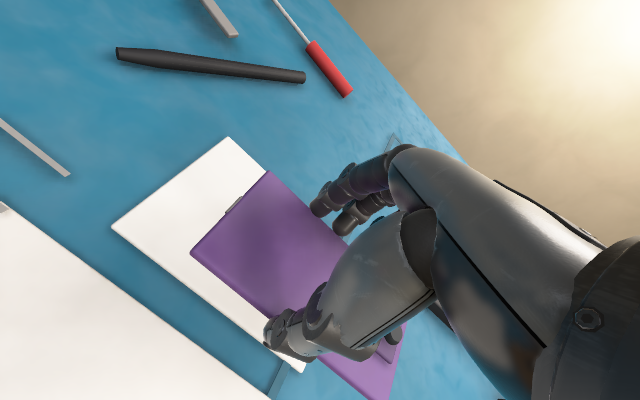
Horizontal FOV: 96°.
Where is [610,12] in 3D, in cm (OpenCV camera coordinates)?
(139.4, -90.0, 138.0)

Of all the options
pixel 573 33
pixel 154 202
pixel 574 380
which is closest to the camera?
pixel 574 380

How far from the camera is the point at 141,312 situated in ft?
0.60

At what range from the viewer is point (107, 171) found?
0.21 metres

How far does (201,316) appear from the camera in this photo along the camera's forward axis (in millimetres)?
207

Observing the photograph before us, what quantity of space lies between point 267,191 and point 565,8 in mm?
2005

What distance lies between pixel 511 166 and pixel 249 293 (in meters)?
2.33

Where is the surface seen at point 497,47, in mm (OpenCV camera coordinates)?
(1009, -867, 1634)

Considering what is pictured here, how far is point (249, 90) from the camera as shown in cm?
32.8

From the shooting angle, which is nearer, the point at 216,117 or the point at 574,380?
the point at 574,380

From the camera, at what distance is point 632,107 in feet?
5.13

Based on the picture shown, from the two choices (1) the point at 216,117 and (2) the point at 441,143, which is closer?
(1) the point at 216,117

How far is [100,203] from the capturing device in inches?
7.78

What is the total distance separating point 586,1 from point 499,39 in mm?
363

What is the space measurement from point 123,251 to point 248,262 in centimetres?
9.7

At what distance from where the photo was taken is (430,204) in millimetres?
88

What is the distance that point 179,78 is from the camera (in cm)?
27.8

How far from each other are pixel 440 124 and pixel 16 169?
7.170ft

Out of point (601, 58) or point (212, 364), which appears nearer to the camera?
point (212, 364)

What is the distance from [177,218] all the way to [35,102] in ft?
0.40

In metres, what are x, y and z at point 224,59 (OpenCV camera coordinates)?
(-0.108, -0.158, 0.324)

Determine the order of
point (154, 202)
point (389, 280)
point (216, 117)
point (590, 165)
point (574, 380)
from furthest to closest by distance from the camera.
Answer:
point (590, 165) > point (216, 117) > point (154, 202) > point (389, 280) > point (574, 380)

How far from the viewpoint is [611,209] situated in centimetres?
193.2
